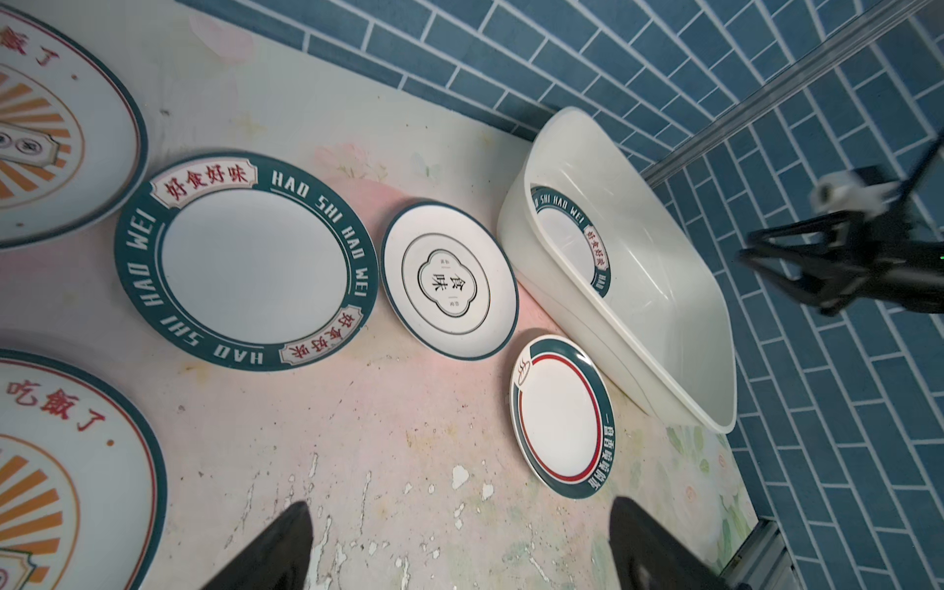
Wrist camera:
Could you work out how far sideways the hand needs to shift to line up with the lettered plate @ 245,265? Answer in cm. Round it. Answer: Left: 18 cm
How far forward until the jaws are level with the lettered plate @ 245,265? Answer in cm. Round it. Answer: Approximately 20 cm
